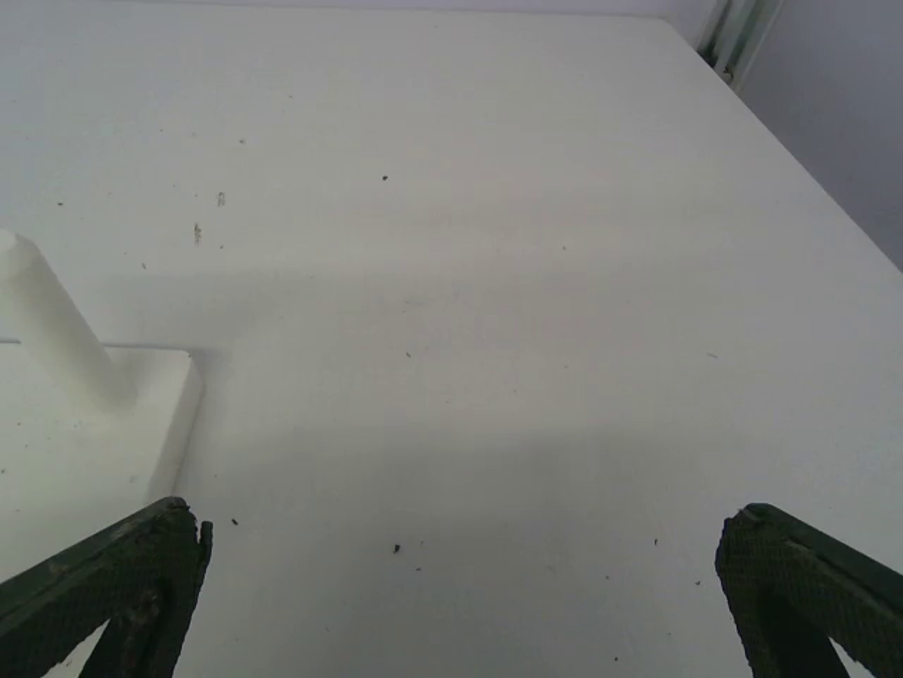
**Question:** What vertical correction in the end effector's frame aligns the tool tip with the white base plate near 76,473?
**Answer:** down 2.8 centimetres

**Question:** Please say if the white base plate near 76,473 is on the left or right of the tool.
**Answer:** left

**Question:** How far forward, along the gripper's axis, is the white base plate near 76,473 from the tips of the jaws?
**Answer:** about 4.8 centimetres

